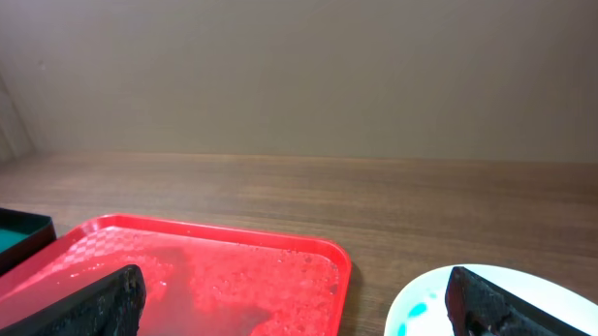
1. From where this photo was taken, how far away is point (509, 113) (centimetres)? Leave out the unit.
52.7
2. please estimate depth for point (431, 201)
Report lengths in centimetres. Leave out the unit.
46.6
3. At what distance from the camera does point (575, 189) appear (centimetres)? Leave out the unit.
46.2
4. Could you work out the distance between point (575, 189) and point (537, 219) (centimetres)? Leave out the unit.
11.7
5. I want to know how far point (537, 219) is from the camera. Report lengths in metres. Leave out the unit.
0.407
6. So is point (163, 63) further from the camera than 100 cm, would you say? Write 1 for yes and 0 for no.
0
